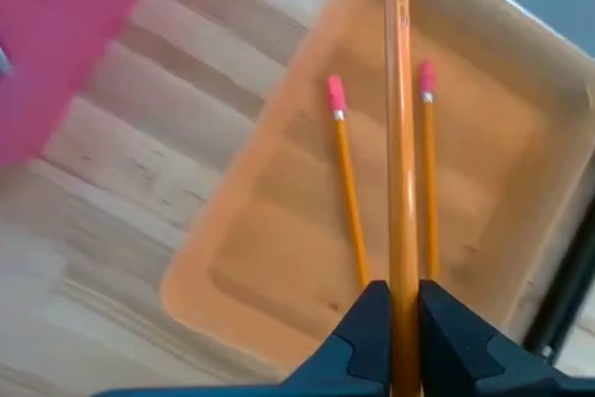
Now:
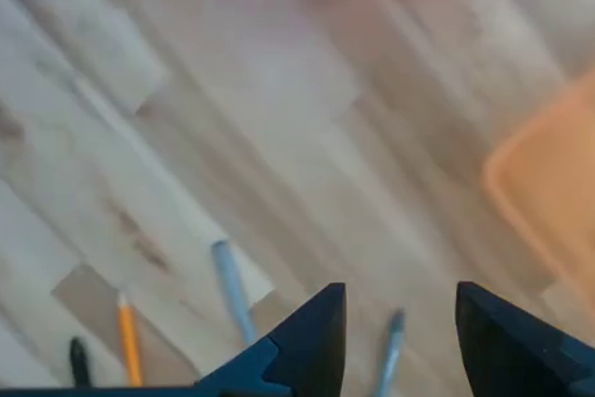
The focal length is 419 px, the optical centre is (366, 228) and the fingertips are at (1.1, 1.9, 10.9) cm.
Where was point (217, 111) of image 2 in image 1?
out of view
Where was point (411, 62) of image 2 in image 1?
[104, 219]
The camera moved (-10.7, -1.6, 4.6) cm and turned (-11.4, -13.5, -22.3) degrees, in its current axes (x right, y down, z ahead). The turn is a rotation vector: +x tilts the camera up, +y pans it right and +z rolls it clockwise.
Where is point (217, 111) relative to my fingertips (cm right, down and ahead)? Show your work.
Match in image 1: out of view, so can't triangulate
Depth ~ 25.9 cm
Right of the camera = (x - centre x) * depth / focal length = (217 - 366) * 25.9 / 419 = -9.2 cm
Down from the camera = (y - centre y) * depth / focal length = (111 - 228) * 25.9 / 419 = -7.2 cm
From the fingertips = (right, down, depth) - fingertips = (-9.2, -7.2, 25.9) - (1.1, 1.9, 10.9) = (-10.3, -9.1, 15.0) cm
Would the fingertips close on that exact spot? no
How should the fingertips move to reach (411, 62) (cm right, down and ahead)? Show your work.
Match in image 1: (104, 219)
Lens distortion: small
Without the rotation = (104, 219) rotated by (11.4, 13.5, 22.3) degrees = (252, 66)
Shift in x = 252 - 411 = -159 px
Pixels from centre = 252 - 366 = -114 px
Depth = (focal length * move right - pixels from centre * move ahead) / shift = (419 * (-10.7) - (-114) * 4.6) / (-159) = (-4483.3 - (-524.4)) / (-159) = -3958.9 / (-159) = 24.9 cm
Right of the camera = (x - centre x) * depth / focal length = (411 - 366) * 24.9 / 419 = 2.7 cm
Down from the camera = (y - centre y) * depth / focal length = (62 - 228) * 24.9 / 419 = -9.9 cm
From the fingertips = (right, down, depth) - fingertips = (2.7, -9.9, 24.9) - (1.1, 1.9, 10.9) = (1.6, -11.8, 14.0) cm
Would the fingertips close on that exact spot? no
